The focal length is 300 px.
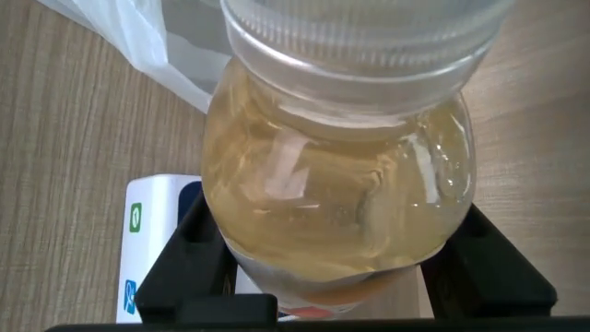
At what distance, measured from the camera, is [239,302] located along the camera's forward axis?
0.064 metres

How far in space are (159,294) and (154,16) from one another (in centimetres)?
15.9

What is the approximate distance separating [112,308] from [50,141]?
0.362ft

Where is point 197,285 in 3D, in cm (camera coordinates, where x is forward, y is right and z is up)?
(6.9, -2.2, -2.8)

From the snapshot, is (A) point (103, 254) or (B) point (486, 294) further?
(A) point (103, 254)

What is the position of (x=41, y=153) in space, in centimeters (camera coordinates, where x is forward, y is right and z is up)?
(18.0, -15.0, 0.6)

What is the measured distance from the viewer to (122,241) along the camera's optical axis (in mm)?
199

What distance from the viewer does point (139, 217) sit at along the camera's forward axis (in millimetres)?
183

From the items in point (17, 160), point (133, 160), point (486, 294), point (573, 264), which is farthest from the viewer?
point (573, 264)

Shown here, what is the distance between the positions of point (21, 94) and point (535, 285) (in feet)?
0.821

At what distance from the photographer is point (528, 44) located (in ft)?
1.223

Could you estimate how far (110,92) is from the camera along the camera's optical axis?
210mm

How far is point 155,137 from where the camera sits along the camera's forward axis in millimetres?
226

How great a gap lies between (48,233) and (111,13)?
13.4 cm

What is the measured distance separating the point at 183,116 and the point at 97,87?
0.061 meters

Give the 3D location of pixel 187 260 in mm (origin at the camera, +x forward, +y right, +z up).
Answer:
(76, -26, -24)

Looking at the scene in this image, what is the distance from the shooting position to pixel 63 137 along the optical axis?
0.618 feet

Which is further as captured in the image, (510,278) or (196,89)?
(196,89)

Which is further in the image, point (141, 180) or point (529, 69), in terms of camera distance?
point (529, 69)

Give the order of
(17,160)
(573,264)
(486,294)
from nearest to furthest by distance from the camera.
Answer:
(486,294)
(17,160)
(573,264)

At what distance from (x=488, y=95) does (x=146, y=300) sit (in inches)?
18.22

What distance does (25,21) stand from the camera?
0.609 feet

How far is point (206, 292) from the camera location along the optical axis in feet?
0.223
